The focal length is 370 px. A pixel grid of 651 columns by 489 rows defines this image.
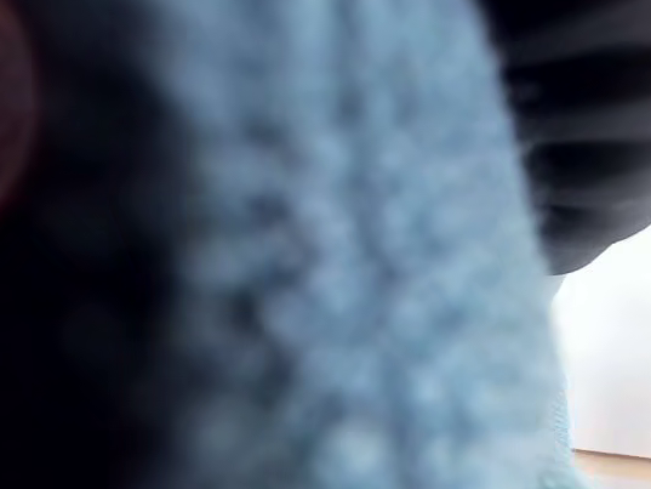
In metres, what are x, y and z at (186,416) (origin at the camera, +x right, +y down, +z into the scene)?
(-0.025, 0.031, 0.067)

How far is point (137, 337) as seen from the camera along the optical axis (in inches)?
2.69

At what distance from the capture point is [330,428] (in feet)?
0.23

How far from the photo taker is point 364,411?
71 millimetres

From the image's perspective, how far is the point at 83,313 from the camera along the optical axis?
6.6 cm

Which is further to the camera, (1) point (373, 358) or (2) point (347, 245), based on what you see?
(2) point (347, 245)

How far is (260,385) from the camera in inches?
2.83

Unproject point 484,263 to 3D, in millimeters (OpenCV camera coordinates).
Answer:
(28, 3, 63)

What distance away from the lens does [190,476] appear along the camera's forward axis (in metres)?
0.06

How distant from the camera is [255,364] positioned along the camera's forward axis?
2.87 inches

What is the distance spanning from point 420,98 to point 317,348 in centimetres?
5.0

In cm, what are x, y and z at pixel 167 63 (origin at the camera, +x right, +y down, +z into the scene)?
(-2.0, -2.3, 5.1)

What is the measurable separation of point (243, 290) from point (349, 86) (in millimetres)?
47

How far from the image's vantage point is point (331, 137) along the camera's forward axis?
5.7 centimetres

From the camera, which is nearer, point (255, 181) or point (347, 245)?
point (255, 181)

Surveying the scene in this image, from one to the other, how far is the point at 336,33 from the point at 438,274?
0.04 meters

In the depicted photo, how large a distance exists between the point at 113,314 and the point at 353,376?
1.75 inches

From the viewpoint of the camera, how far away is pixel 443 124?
2.52 inches

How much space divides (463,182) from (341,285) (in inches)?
1.23

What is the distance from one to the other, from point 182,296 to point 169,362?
1.2cm
